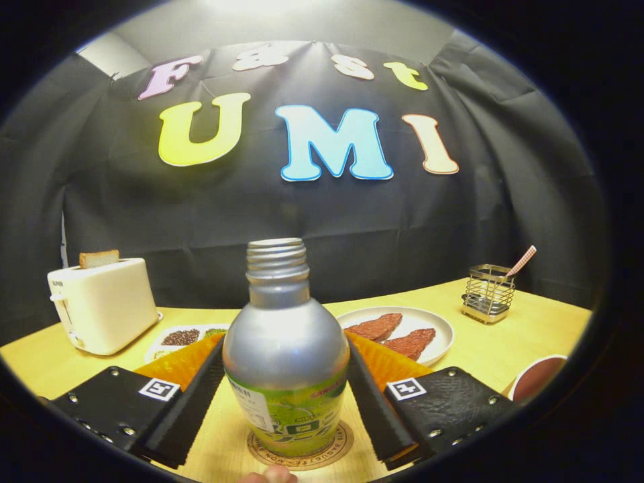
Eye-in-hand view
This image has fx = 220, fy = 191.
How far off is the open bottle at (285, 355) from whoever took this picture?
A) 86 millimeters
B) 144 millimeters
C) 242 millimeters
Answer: A
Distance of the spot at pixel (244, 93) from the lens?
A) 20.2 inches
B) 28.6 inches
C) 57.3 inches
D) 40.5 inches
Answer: A
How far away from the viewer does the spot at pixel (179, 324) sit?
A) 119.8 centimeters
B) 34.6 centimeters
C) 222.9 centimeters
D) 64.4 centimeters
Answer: B
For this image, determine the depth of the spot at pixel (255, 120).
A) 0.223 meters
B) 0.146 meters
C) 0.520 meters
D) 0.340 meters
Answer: C
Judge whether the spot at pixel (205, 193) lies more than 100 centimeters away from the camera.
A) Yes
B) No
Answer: B
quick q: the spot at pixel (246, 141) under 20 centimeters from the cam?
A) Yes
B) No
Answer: B
